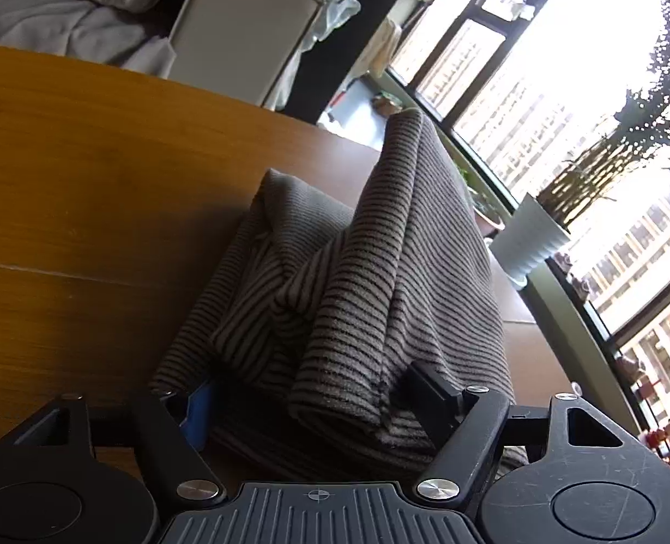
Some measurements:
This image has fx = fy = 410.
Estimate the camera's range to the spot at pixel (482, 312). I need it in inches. 7.3 in.
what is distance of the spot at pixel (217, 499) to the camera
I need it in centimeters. 6.0 cm.
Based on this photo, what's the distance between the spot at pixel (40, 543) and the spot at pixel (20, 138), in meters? 0.255 m.
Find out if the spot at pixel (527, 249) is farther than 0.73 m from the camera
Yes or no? Yes.
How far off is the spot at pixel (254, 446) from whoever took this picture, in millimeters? 134 mm.
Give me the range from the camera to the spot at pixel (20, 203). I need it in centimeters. 16.6 cm.
